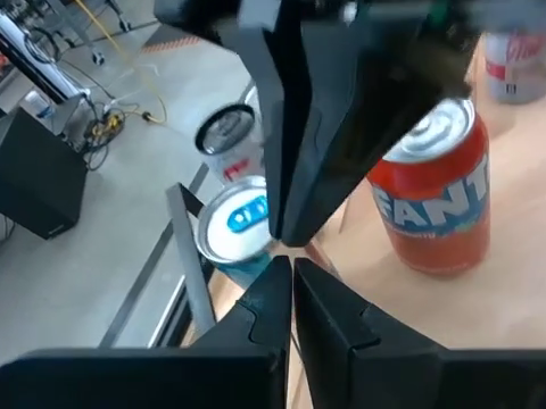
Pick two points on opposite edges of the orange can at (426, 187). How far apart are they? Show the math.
Physical size: about 6.0 cm
Endpoints: (372, 187), (488, 187)
Size in the image = 488 - 372 = 116 px
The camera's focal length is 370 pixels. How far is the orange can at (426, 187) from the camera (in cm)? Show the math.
Depth = focal length * physical size / size in the image = 370 * 6.0 / 116 = 19.1 cm
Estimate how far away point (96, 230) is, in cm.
209.9
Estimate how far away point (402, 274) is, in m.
0.272
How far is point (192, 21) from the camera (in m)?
0.157
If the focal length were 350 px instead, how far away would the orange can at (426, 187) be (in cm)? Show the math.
Depth = focal length * physical size / size in the image = 350 * 6.0 / 116 = 18.1 cm
